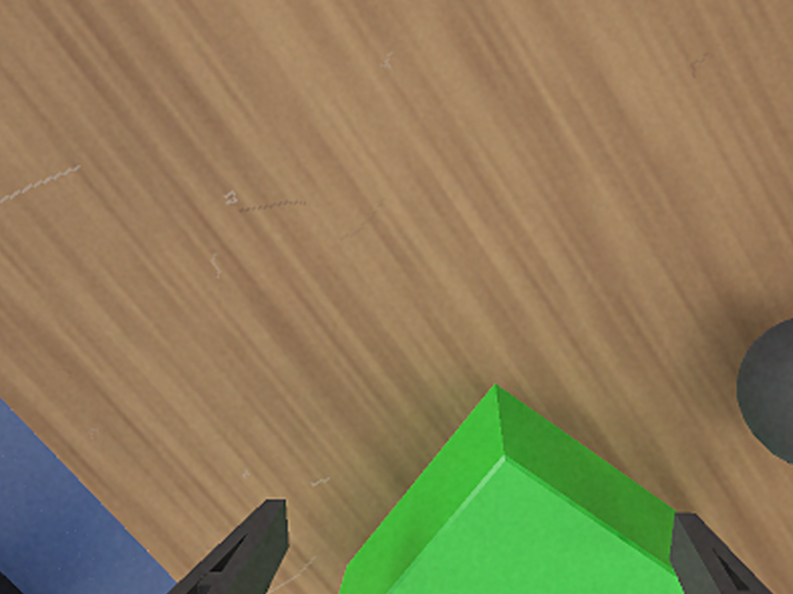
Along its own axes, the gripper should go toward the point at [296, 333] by five centimetres left and three centimetres up.
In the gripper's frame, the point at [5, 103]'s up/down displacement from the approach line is nine centimetres up.
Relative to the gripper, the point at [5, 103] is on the left.
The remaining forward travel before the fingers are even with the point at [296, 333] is four centimetres.
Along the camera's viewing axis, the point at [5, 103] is fourteen centimetres out.
